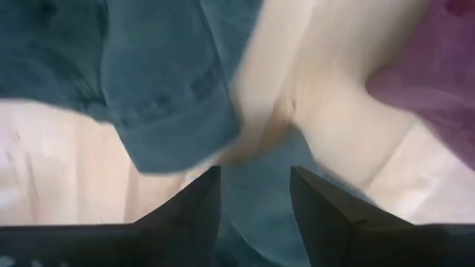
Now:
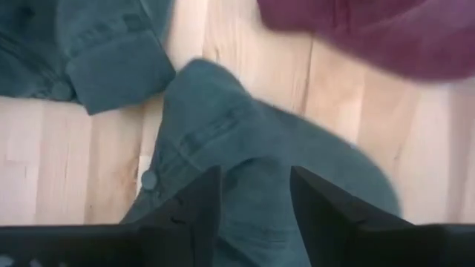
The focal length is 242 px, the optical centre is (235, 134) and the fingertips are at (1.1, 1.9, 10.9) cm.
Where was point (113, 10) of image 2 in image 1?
[181, 74]
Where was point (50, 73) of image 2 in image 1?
[81, 82]
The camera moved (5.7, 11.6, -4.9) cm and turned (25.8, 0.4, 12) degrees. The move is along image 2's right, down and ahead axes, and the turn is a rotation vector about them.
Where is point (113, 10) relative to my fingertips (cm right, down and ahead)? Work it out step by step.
In image 1: (181, 74)
Lens distortion: small
Without the rotation = (181, 74) rotated by (-25.8, -0.4, -12) degrees = (179, 197)
Disparity in y = 197 - 10 = 187 px
Pixels from centre = 197 - 134 = 63 px
Depth = (focal length * move down - pixels from centre * move ahead) / disparity = (242 * 11.6 - 63 * (-4.9)) / 187 = (2807.2 - (-308.7)) / 187 = 3115.9 / 187 = 16.7 cm
Right of the camera ≈ -8.5 cm
Down from the camera ≈ -8.7 cm
Offset = (right, down, depth) - fingertips = (-8.5, -8.7, 16.7) - (1.1, 1.9, 10.9) = (-9.6, -10.6, 5.8) cm
Between the fingers? no
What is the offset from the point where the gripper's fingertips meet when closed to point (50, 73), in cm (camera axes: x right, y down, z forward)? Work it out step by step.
In image 1: (81, 82)
Lens distortion: small
Without the rotation = (81, 82) rotated by (-25.8, -0.4, -12) degrees = (77, 227)
Disparity in y = 227 - 73 = 154 px
Pixels from centre = 227 - 134 = 93 px
Depth = (focal length * move down - pixels from centre * move ahead) / disparity = (242 * 11.6 - 93 * (-4.9)) / 154 = (2807.2 - (-455.7)) / 154 = 3262.9 / 154 = 21.2 cm
Right of the camera ≈ -16.5 cm
Down from the camera ≈ -5.5 cm
Offset = (right, down, depth) - fingertips = (-16.5, -5.5, 21.2) - (1.1, 1.9, 10.9) = (-17.6, -7.4, 10.3) cm
Between the fingers? no
